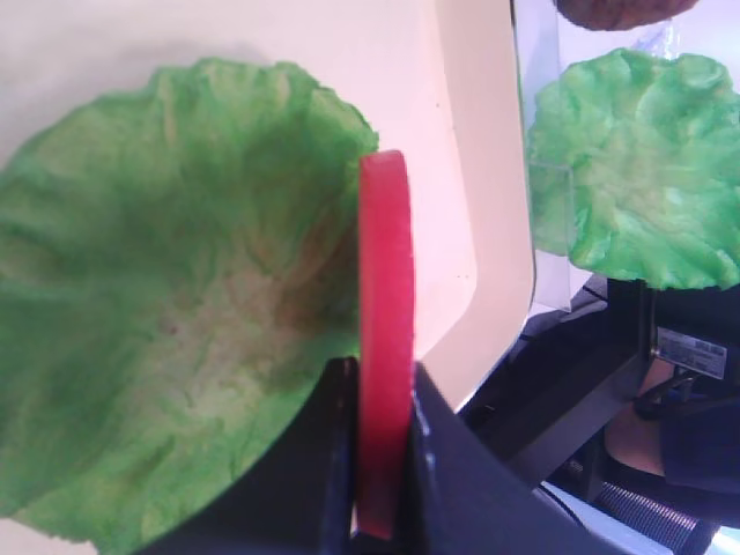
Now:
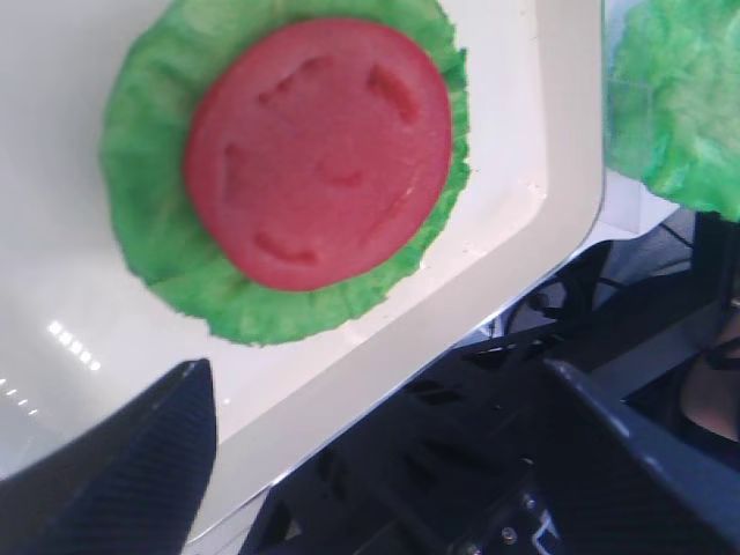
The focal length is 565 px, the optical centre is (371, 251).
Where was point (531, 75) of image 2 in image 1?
[451, 165]
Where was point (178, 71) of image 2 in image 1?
[32, 231]
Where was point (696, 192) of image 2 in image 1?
[619, 262]
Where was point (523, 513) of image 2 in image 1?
out of view
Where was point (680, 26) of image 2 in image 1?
[590, 105]
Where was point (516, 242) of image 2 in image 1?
[454, 337]
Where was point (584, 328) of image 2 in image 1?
[516, 394]
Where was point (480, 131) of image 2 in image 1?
hidden
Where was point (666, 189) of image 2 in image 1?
[589, 261]
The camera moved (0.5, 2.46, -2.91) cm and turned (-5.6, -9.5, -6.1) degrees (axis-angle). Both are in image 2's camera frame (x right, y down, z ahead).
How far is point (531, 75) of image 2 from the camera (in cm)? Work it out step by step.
Same point in image 1: (451, 165)
Lens distortion: small
Corrected for the turn = (451, 165) rotated by (5.6, 9.5, 6.1) degrees = (565, 118)
Shift in y = 118 - 75 = 43 px
Pixels from centre = 118 - 251 = -133 px
Depth = (focal length * move down - pixels from centre * move ahead) / shift = (565 * 2.46 - (-133) * (-2.91)) / 43 = (1389.9 - 387.03) / 43 = 1002.87 / 43 = 23.3 cm
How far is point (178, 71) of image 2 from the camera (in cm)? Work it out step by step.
Same point in image 1: (32, 231)
Lens distortion: small
Corrected for the turn = (32, 231) rotated by (5.6, 9.5, 6.1) degrees = (152, 150)
Shift in y = 150 - 71 = 79 px
Pixels from centre = 150 - 251 = -101 px
Depth = (focal length * move down - pixels from centre * move ahead) / shift = (565 * 2.46 - (-101) * (-2.91)) / 79 = (1389.9 - 293.91) / 79 = 1095.99 / 79 = 13.9 cm
